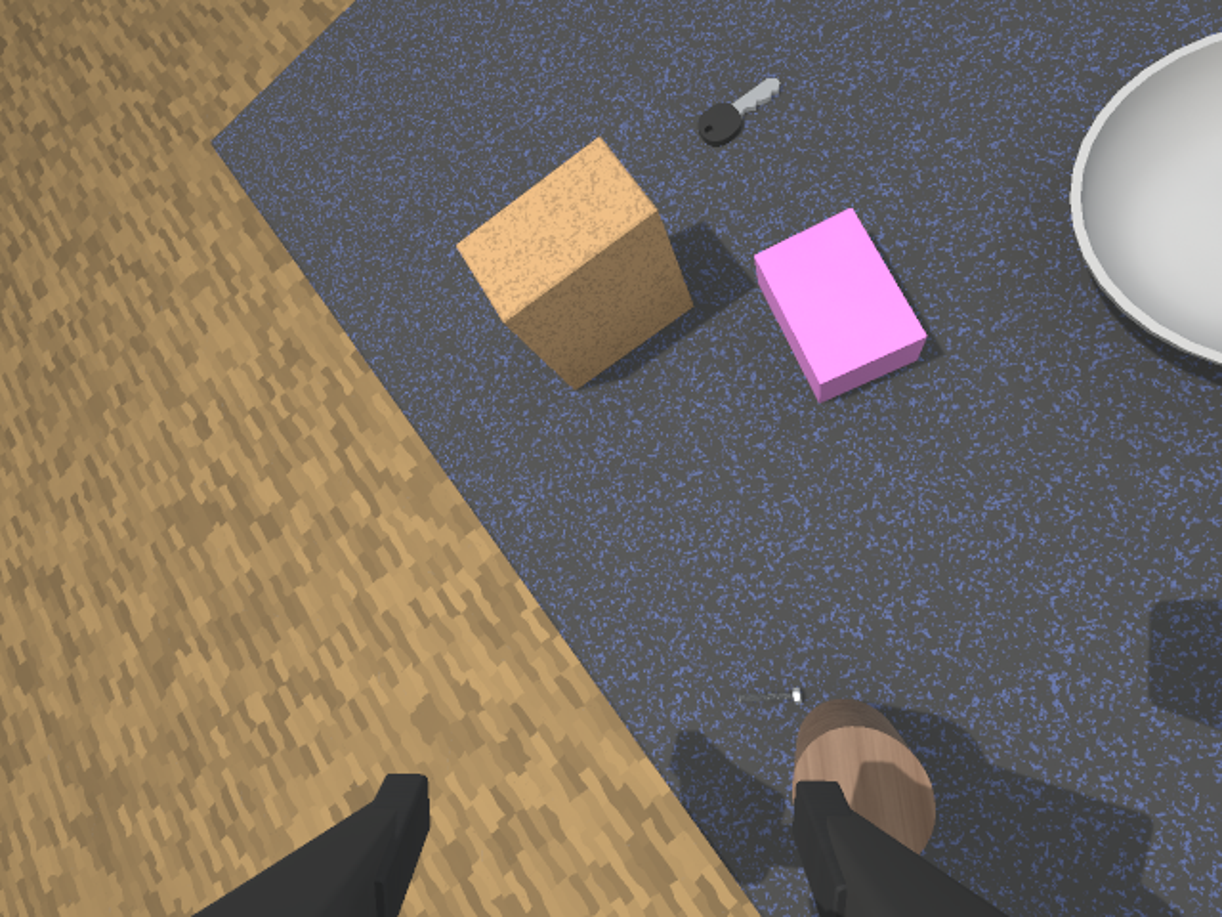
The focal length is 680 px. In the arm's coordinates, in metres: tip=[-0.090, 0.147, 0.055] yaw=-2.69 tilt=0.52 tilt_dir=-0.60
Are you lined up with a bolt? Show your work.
Bolt: pixel (772, 696)
Where the gripper would land: (692, 726)
Offset right in the image ≈ 0.029 m
Offset up in the image ≈ 0.012 m
Image right, in the arm's axes = (cos(yaw), sin(yaw)) = (cos(-2.69), sin(-2.69)) = (-0.900, -0.436)
Image up, in the arm's axes = (-sin(yaw), cos(yaw)) = (0.436, -0.900)
Move = offset right · image right + offset up · image up = 0.029 · (-0.900, -0.436) + 0.012 · (0.436, -0.900) = (-0.021, -0.023) m
Goal = tip + move = (-0.090, 0.147) + (-0.021, -0.023) = (-0.111, 0.124) m
Length of the move = √((-0.021)² + (-0.023)²) = 0.031 m
Lined up (within 0.02 m)? 0.031 ≥ 0.02, so no
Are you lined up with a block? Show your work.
Block: pixel (839, 306)
Where the gripper would land: (692, 726)
Offset right in the image ≈ 0.059 m
Offset up in the image ≈ 0.150 m
Image right, in the arm's axes = (cos(yaw), sin(yaw)) = (cos(-2.69), sin(-2.69)) = (-0.900, -0.436)
Image up, in the arm's axes = (-sin(yaw), cos(yaw)) = (0.436, -0.900)
Move = offset right · image right + offset up · image up = 0.059 · (-0.900, -0.436) + 0.150 · (0.436, -0.900) = (0.012, -0.161) m
Goal = tip + move = (-0.090, 0.147) + (0.012, -0.161) = (-0.078, -0.014) m
Length of the move = √(0.012² + (-0.161)²) = 0.161 m
Lined up (within 0.02 m)? 0.161 ≥ 0.02, so no
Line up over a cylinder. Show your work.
Cylinder: pixel (867, 768)
Where the gripper would land: (692, 726)
Offset right in the image ≈ 0.057 m
Offset up in the image ≈ 0.002 m
Image right, in the arm's axes = (cos(yaw), sin(yaw)) = (cos(-2.69), sin(-2.69)) = (-0.900, -0.436)
Image up, in the arm's axes = (-sin(yaw), cos(yaw)) = (0.436, -0.900)
Move = offset right · image right + offset up · image up = 0.057 · (-0.900, -0.436) + 0.002 · (0.436, -0.900) = (-0.050, -0.027) m
Goal = tip + move = (-0.090, 0.147) + (-0.050, -0.027) = (-0.140, 0.120) m
Length of the move = √((-0.050)² + (-0.027)²) = 0.057 m
Lined up before the move (within 0.02 m)? 0.057 ≥ 0.02, so no
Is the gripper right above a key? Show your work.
Key: pixel (732, 113)
Where the gripper would land: (692, 726)
Offset right in the image ≈ 0.021 m
Offset up in the image ≈ 0.254 m
Image right, in the arm's axes = (cos(yaw), sin(yaw)) = (cos(-2.69), sin(-2.69)) = (-0.900, -0.436)
Image up, in the arm's axes = (-sin(yaw), cos(yaw)) = (0.436, -0.900)
Move = offset right · image right + offset up · image up = 0.021 · (-0.900, -0.436) + 0.254 · (0.436, -0.900) = (0.092, -0.238) m
Goal = tip + move = (-0.090, 0.147) + (0.092, -0.238) = (0.002, -0.091) m
Length of the move = √(0.092² + (-0.238)²) = 0.255 m
Lined up (within 0.02 m)? 0.255 ≥ 0.02, so no
